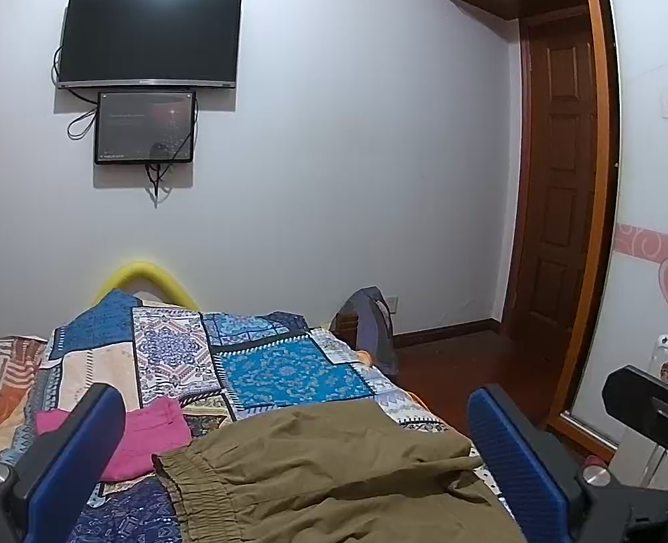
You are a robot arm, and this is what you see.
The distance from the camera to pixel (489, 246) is 8 feet.
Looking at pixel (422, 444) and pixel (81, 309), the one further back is pixel (81, 309).
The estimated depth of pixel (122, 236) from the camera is 5 feet.
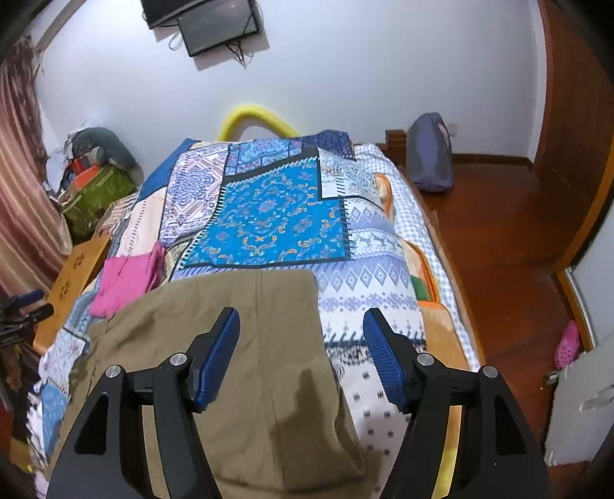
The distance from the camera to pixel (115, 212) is 3 feet.
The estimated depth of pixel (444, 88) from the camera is 3 feet.
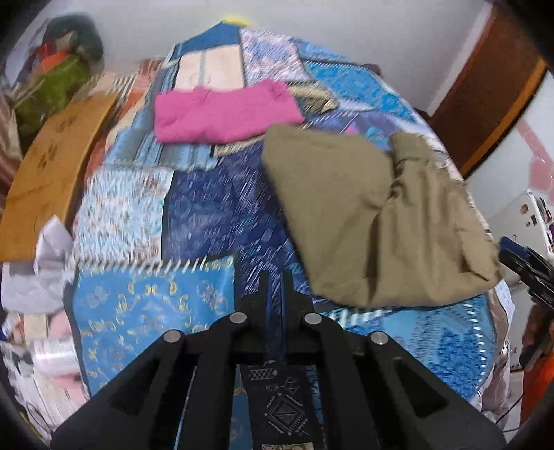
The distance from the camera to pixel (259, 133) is 1 foot.
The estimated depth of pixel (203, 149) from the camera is 1 foot.
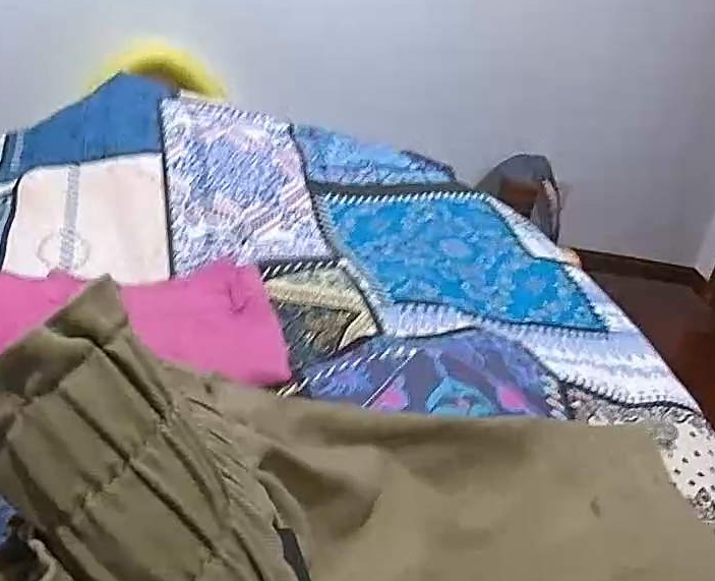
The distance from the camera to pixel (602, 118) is 6 feet.
